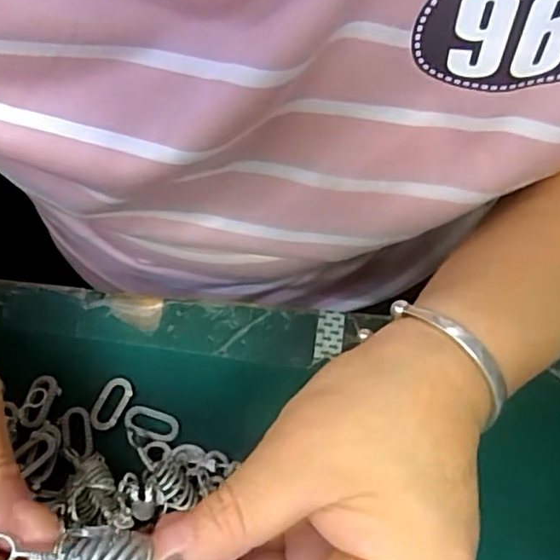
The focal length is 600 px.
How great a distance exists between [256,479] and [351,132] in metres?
0.13

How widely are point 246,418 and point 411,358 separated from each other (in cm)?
11.3

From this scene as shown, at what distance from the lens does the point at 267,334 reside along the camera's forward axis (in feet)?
0.93

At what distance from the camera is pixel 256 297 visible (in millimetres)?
365

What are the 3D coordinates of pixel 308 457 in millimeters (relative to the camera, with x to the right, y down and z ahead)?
(8, 48, 160)

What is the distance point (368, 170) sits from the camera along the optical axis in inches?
9.17

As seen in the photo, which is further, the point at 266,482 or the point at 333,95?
the point at 333,95

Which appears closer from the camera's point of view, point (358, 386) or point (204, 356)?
point (358, 386)

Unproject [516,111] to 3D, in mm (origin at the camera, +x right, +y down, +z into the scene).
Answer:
(80, -57, 205)

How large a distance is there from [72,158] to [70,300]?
9.2cm

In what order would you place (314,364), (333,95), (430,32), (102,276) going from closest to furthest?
(430,32) < (333,95) < (314,364) < (102,276)

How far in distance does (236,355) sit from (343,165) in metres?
0.10

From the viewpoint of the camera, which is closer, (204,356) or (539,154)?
(539,154)

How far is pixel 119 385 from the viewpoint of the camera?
270 millimetres

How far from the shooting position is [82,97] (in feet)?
0.69

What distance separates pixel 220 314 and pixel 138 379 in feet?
0.16

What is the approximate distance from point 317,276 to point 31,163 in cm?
19.4

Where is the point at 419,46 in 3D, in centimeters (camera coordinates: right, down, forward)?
(4.3, -7.2, 18.9)

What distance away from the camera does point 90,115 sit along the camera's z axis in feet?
0.70

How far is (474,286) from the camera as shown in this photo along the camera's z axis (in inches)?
7.79

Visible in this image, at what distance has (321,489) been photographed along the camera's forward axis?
0.513 ft

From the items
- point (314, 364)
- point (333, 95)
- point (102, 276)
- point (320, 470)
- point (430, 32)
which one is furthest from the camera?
point (102, 276)

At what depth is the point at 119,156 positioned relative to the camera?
0.22 metres
